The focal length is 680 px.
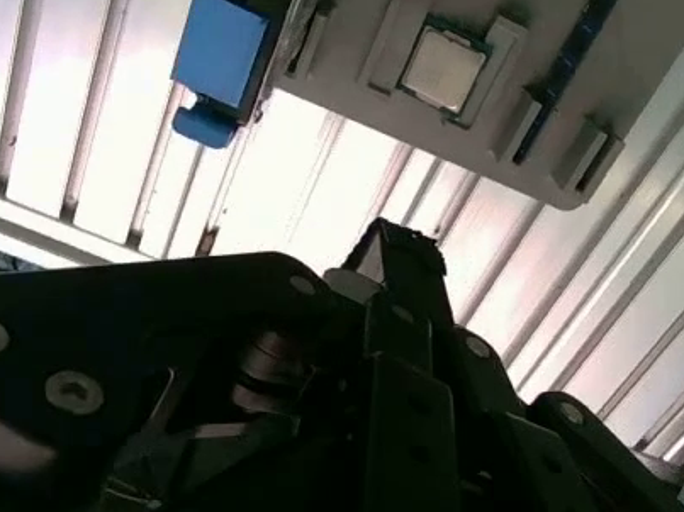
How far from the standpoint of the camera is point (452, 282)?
0.401m

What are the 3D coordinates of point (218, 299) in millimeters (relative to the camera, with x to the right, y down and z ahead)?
(-18, 6, 99)

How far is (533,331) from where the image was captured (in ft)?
1.357

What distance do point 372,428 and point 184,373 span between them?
30mm

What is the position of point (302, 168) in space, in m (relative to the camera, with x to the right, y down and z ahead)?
(-0.021, -0.047, 0.375)

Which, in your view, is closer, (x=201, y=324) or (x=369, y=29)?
(x=201, y=324)

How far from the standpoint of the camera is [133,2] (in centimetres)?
34.1

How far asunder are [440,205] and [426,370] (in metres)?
0.279

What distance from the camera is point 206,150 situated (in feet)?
1.228

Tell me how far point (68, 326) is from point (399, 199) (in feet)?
1.010

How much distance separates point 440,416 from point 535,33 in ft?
0.913

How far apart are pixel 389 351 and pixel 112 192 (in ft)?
1.046

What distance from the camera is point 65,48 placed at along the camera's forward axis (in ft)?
1.162

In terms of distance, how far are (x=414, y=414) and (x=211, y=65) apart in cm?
13.4

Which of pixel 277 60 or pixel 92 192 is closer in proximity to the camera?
pixel 277 60

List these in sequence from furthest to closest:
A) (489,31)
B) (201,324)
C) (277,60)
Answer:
(489,31), (277,60), (201,324)

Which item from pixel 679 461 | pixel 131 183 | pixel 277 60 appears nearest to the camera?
pixel 277 60

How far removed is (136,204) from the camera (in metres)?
0.391

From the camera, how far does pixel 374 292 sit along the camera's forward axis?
128mm

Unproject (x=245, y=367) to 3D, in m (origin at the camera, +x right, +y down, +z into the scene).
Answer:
(-0.016, 0.018, 0.108)

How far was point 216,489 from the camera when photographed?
0.239 feet

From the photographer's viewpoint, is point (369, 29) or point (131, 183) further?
point (131, 183)

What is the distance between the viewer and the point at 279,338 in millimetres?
106
